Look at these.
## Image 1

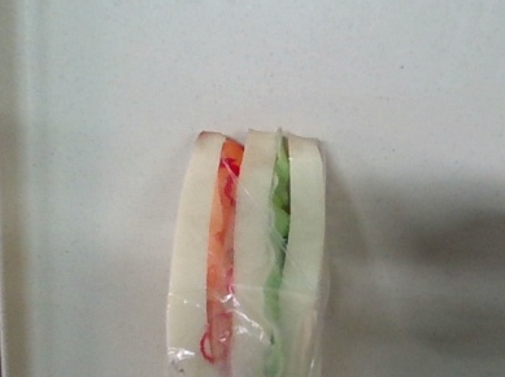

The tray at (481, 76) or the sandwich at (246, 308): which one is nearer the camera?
The sandwich
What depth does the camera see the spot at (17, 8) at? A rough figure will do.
Roughly 0.21 meters
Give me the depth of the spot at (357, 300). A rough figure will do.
Roughly 0.19 meters
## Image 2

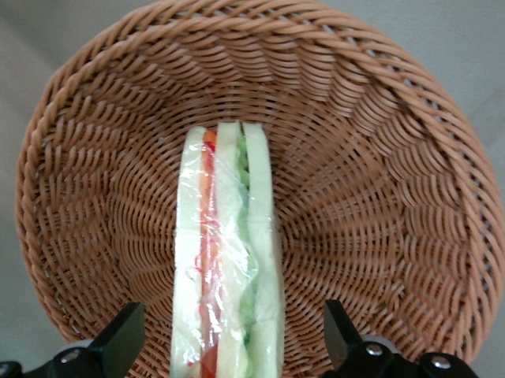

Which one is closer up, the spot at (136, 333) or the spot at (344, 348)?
The spot at (344, 348)
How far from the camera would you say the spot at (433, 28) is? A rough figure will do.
Roughly 0.18 meters
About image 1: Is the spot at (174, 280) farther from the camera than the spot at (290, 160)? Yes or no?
No
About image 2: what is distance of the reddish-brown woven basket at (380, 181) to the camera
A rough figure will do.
Roughly 0.20 meters
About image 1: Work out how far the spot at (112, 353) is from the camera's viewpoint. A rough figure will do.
Roughly 0.23 meters
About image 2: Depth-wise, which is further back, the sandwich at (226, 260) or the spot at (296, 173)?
The spot at (296, 173)
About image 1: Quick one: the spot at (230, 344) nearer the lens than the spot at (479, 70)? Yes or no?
Yes
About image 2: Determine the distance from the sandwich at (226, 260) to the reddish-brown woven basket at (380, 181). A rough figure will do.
Roughly 0.11 meters
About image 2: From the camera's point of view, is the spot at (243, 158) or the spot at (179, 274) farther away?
The spot at (243, 158)
